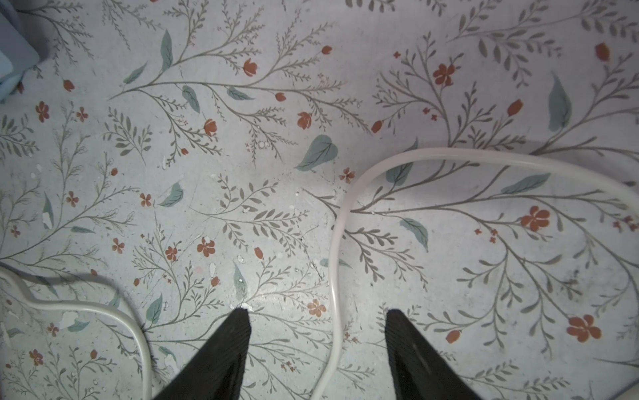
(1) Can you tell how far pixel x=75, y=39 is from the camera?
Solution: about 0.194m
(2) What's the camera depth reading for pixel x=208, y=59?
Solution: about 0.175m
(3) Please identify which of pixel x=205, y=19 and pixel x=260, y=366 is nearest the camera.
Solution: pixel x=205, y=19
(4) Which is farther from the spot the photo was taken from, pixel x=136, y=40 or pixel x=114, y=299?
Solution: pixel x=114, y=299
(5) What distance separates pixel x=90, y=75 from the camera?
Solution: about 0.196m
